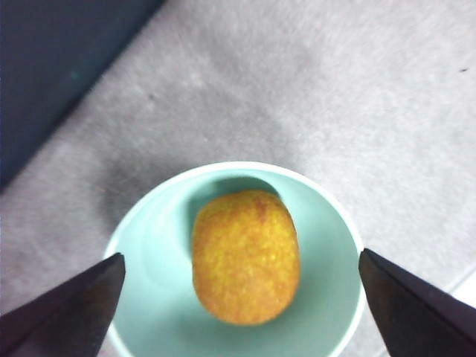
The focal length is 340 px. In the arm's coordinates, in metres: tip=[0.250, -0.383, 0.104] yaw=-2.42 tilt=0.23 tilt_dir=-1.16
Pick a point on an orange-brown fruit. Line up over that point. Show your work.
Orange-brown fruit: at (245, 255)
Where the gripper would land: (240, 230)
Gap right in the picture ≈ 0.003 m
Gap up in the picture ≈ -0.012 m
Picture right, in the arm's axes = (cos(yaw), sin(yaw)) = (cos(-2.42), sin(-2.42)) = (-0.751, -0.661)
Picture up, in the arm's axes = (-sin(yaw), cos(yaw)) = (0.661, -0.751)
Move = gap right · picture right + gap up · picture up = 0.003 · (-0.751, -0.661) + (-0.012) · (0.661, -0.751) = (-0.010, 0.007) m
Goal = tip + move = (0.250, -0.383) + (-0.010, 0.007) = (0.240, -0.376) m
Distance to move = √((-0.010)² + 0.007²) = 0.012 m
Lined up to begin with (within 0.02 m)? 0.012 < 0.02, so yes
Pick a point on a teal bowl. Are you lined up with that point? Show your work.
Teal bowl: at (157, 246)
Where the gripper would land: (240, 230)
Gap right in the picture ≈ -0.045 m
Gap up in the picture ≈ -0.016 m
Picture right, in the arm's axes = (cos(yaw), sin(yaw)) = (cos(-2.42), sin(-2.42)) = (-0.751, -0.661)
Picture up, in the arm's axes = (-sin(yaw), cos(yaw)) = (0.661, -0.751)
Move = gap right · picture right + gap up · picture up = -0.045 · (-0.751, -0.661) + (-0.016) · (0.661, -0.751) = (0.023, 0.042) m
Goal = tip + move = (0.250, -0.383) + (0.023, 0.042) = (0.273, -0.341) m
Distance to move = √(0.023² + 0.042²) = 0.048 m
Lined up (within 0.02 m)? 0.048 ≥ 0.02, so no
